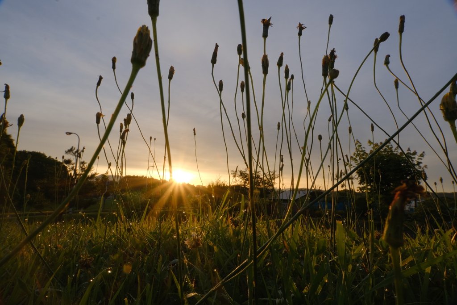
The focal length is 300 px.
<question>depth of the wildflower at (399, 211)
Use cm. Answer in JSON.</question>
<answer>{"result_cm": 10.6}</answer>
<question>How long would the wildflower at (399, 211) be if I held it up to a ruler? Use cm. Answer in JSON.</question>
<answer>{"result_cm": 2.4}</answer>
